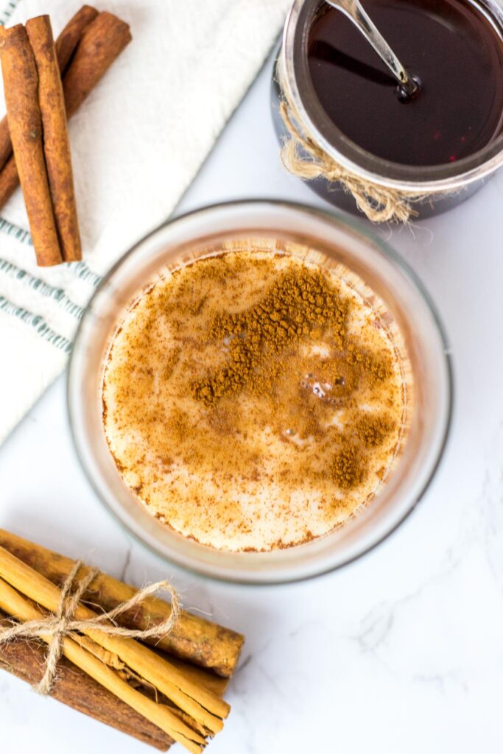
> Please work out how wide the clear glass cup is. Report lengths in meters.
0.09
> What's the glass of latte's width in meters?
0.09
> Could a parallel gripper set to 0.05 m close around the glass rim near x=377, y=247?
no
> What's the straight distance from the glass of latte near x=258, y=391 over to the clear glass cup near x=291, y=240 in meters?
0.04
